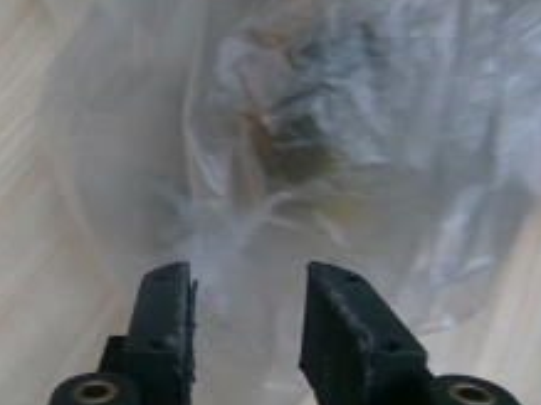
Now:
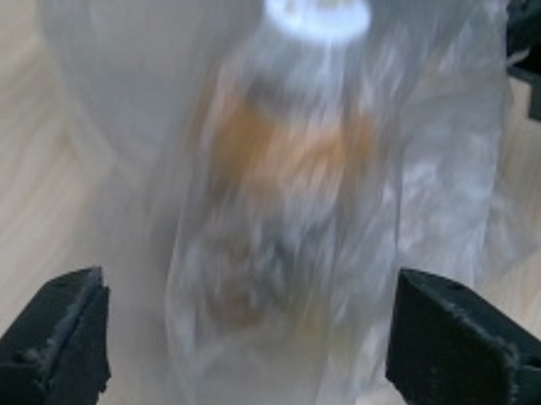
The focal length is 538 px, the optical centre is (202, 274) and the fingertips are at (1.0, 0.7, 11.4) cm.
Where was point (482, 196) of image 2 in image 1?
out of view
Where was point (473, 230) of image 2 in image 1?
out of view
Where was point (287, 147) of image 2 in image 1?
out of view
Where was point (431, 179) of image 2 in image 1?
[499, 20]
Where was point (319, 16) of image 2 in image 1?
out of view
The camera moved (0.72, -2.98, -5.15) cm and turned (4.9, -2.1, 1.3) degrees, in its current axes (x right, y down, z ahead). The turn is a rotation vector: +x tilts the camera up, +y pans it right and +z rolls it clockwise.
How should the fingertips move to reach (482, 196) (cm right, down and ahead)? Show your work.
Same point in image 1: out of view, so can't triangulate
Depth: about 24.9 cm
Right of the camera = (x - centre x) * depth / focal length = (482 - 202) * 24.9 / 538 = 13.0 cm
Down from the camera = (y - centre y) * depth / focal length = (196 - 274) * 24.9 / 538 = -3.6 cm
Offset = (right, down, depth) - fingertips = (13.0, -3.6, 24.9) - (1.0, 0.7, 11.4) = (12.0, -4.3, 13.5) cm
Would closing now pinch that exact spot? no
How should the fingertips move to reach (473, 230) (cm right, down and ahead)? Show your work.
Same point in image 1: out of view, so can't triangulate
Depth: about 24.5 cm
Right of the camera = (x - centre x) * depth / focal length = (473 - 202) * 24.5 / 538 = 12.3 cm
Down from the camera = (y - centre y) * depth / focal length = (230 - 274) * 24.5 / 538 = -2.0 cm
Offset = (right, down, depth) - fingertips = (12.3, -2.0, 24.5) - (1.0, 0.7, 11.4) = (11.3, -2.7, 13.1) cm
Would closing now pinch that exact spot? no
